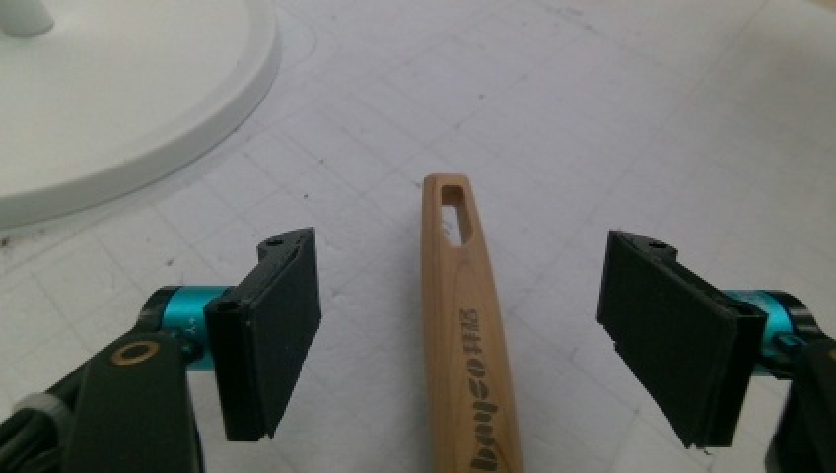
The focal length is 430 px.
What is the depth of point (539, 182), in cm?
18.1
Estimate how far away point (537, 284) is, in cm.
15.2
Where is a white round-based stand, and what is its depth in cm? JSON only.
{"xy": [131, 85], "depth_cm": 17.0}
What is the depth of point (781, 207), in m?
0.191
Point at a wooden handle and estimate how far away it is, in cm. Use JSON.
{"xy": [468, 371], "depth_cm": 10.9}
